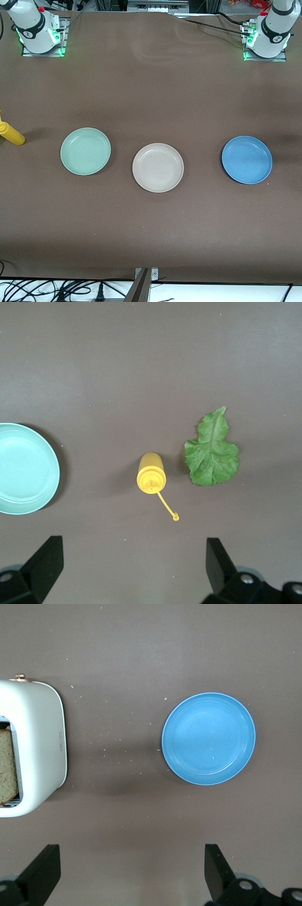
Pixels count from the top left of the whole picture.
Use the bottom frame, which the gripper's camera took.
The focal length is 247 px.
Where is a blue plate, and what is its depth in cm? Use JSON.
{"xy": [208, 738], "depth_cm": 53.5}
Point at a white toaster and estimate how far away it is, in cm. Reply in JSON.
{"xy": [39, 741], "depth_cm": 40.2}
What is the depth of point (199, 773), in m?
0.55
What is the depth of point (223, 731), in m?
0.53
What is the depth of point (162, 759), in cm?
55.2
